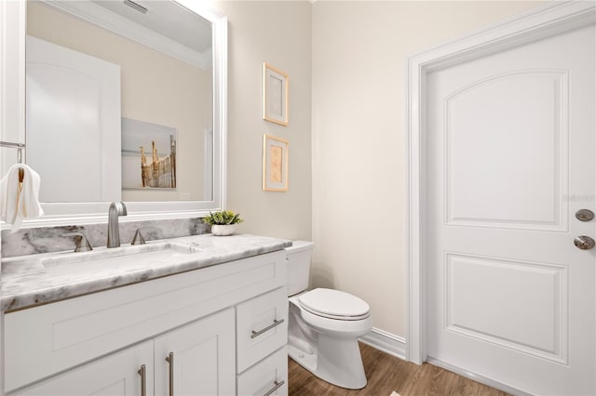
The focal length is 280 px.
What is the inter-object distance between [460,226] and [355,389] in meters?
1.15

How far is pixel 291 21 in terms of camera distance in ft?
7.12

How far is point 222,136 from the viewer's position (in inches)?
65.1

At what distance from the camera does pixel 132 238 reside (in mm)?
1246

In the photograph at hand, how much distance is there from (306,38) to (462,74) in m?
1.26

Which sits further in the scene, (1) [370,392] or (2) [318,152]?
(2) [318,152]

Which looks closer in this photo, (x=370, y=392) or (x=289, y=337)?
(x=370, y=392)

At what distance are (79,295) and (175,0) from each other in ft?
4.94

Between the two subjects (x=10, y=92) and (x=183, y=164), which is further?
(x=183, y=164)

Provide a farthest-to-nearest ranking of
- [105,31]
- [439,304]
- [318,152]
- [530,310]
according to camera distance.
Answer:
[318,152] > [439,304] > [530,310] > [105,31]

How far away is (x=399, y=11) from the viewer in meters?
1.88

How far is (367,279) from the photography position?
2.05 metres

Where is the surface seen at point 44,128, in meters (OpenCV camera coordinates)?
(-0.96, -0.26, 1.05)

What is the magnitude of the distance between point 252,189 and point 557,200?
1702mm

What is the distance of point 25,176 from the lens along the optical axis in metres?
0.74

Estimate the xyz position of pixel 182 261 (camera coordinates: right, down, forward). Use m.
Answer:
(-0.36, 0.20, 0.87)

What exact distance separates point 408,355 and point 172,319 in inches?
63.6

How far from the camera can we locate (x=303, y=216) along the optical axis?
229 cm

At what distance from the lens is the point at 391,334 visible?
1.92 meters

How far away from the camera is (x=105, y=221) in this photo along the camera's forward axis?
1180 millimetres

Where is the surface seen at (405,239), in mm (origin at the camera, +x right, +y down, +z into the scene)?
(707, 272, 1824)

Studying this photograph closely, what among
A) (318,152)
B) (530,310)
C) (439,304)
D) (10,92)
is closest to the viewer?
(10,92)

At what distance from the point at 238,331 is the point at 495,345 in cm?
153
